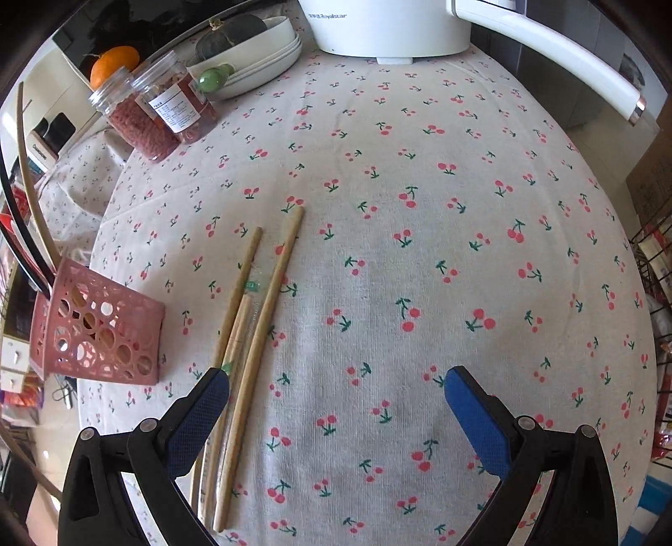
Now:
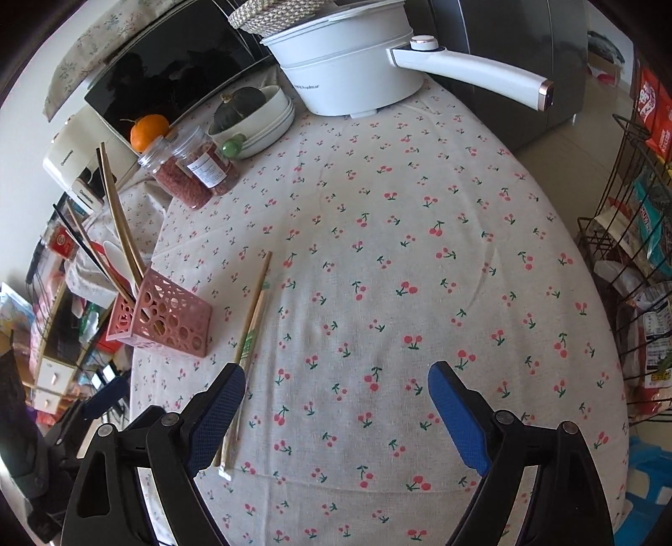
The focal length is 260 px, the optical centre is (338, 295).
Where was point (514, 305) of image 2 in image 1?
[596, 355]
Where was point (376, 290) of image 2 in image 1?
[435, 317]
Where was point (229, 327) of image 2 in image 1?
[190, 345]
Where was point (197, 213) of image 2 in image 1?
[157, 167]
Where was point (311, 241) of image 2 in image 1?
[323, 218]
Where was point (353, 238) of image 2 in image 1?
[394, 223]
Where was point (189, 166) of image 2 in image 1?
[152, 103]
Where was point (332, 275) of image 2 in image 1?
[361, 282]
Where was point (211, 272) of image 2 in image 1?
[166, 251]
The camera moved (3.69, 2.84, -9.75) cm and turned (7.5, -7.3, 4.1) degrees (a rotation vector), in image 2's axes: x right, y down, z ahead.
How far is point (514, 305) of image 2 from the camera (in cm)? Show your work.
Match in image 1: (596, 355)
Lens distortion: too large to triangulate
Depth ≈ 16.7 cm
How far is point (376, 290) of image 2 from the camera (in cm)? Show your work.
Match in image 1: (435, 317)
Lens distortion: small
Corrected for the turn = (435, 317) rotated by (-7.5, 7.3, -4.1) degrees = (480, 345)
Shift in x = 480 − 376 = 104 px
Pixels from centre = 480 − 338 = 142 px
Depth = (focal length × move right − pixels from centre × move ahead) ÷ shift = (260 × 3.69 − 142 × (-9.75)) ÷ 104 = (959.4 − (-1384.5)) ÷ 104 = 2343.9 ÷ 104 = 22.5 cm
